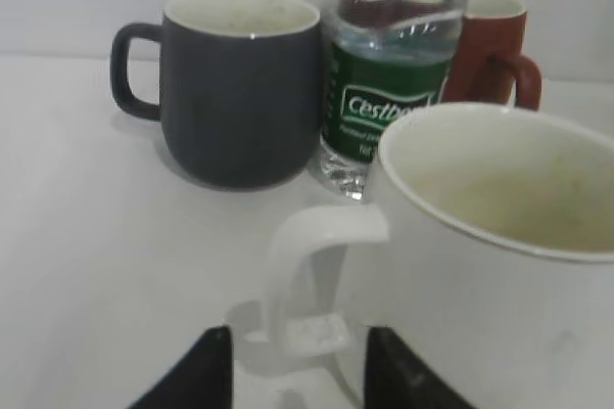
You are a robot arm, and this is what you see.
vertical aim offset for the white cup at (491, 277), gripper frame (cm): up: 1.9
the white cup at (491, 277) left/right of gripper: right
end effector approach distance the white cup at (491, 277) (cm): 0.6
